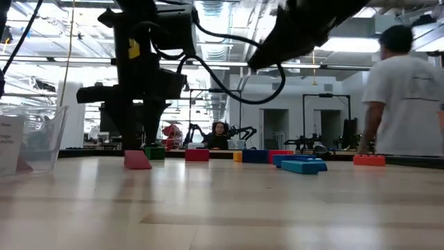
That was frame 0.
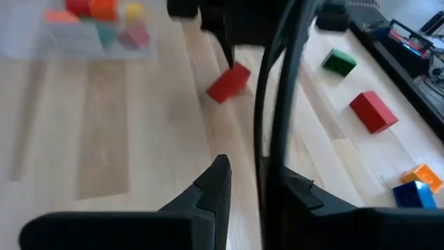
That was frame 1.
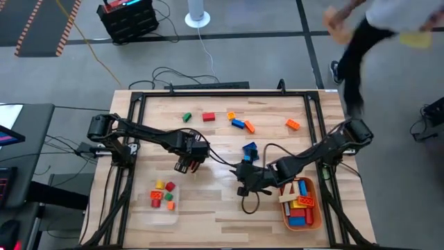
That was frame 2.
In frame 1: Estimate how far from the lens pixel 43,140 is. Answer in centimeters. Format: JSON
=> {"result_cm": 22.3}
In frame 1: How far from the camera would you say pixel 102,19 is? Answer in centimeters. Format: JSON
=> {"result_cm": 32.4}
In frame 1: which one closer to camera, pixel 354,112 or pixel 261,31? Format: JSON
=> {"result": "pixel 261,31"}
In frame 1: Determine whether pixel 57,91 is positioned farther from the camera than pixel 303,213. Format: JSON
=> {"result": true}
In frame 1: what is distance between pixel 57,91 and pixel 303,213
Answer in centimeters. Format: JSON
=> {"result_cm": 29.8}
